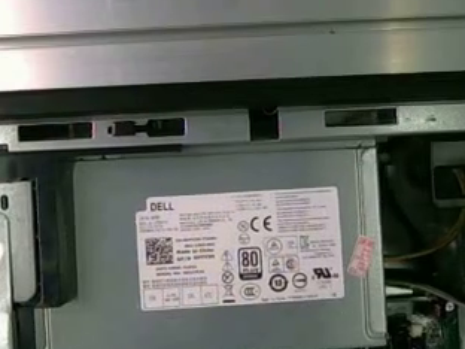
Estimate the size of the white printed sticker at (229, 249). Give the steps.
Actual size ~ 7.6 cm
Edge pixels: (139, 255), (340, 242)
Size in pixels = sqrt((340 - 139)**2 + (255 - 242)**2) = 201 px
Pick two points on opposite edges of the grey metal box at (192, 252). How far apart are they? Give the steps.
Actual size ~ 11.4 cm
Edge pixels: (78, 259), (379, 242)
Size in pixels = sqrt((379 - 78)**2 + (259 - 242)**2) = 301 px
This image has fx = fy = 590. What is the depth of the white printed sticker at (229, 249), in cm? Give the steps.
Distance = focal length * actual size / size in pixels = 590 * 7.6 / 201 = 22.3 cm
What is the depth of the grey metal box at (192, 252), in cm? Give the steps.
Distance = focal length * actual size / size in pixels = 590 * 11.4 / 301 = 22.3 cm
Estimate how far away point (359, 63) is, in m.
0.383
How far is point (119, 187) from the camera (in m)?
0.221
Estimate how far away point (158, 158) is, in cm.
22.2
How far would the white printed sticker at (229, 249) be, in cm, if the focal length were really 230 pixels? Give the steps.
Distance = focal length * actual size / size in pixels = 230 * 7.6 / 201 = 8.7 cm
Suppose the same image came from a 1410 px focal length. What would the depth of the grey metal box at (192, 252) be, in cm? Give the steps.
Distance = focal length * actual size / size in pixels = 1410 * 11.4 / 301 = 53.4 cm
